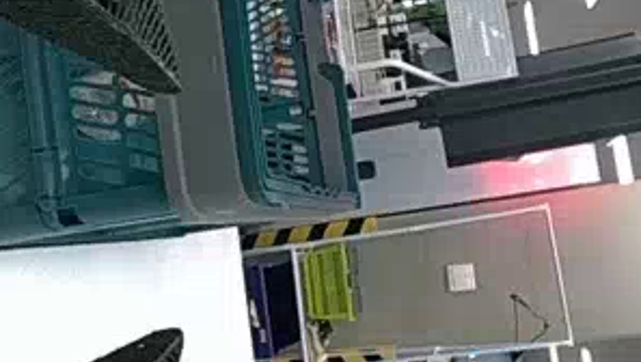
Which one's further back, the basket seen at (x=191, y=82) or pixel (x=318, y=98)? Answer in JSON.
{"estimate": "pixel (x=318, y=98)"}
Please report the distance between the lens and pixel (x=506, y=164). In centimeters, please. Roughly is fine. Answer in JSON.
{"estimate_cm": 218}
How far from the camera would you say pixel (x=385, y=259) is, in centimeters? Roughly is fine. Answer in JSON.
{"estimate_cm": 228}
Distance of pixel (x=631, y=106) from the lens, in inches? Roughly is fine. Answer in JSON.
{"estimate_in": 56}
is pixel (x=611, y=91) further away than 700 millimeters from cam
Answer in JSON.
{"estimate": true}
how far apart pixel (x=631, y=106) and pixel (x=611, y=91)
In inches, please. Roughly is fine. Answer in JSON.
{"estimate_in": 3}
